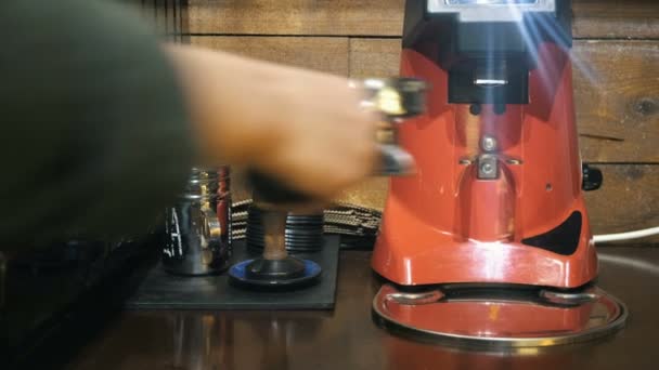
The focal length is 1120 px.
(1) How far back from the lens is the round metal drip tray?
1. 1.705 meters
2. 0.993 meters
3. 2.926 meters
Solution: 2.
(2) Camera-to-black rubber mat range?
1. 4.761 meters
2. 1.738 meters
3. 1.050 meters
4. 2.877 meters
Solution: 3.
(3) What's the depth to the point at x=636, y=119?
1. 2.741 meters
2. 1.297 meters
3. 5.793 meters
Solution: 2.
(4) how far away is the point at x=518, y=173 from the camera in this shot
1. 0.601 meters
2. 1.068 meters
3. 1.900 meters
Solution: 2.
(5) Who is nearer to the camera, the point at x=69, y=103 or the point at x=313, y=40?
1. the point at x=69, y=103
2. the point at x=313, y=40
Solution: 1.
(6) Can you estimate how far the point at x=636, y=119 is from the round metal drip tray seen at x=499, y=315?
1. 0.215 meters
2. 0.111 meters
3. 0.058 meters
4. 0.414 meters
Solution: 4.
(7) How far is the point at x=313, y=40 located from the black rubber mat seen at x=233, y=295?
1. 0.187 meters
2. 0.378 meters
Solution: 2.
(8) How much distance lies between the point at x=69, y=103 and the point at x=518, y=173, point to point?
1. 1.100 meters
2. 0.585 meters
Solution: 2.
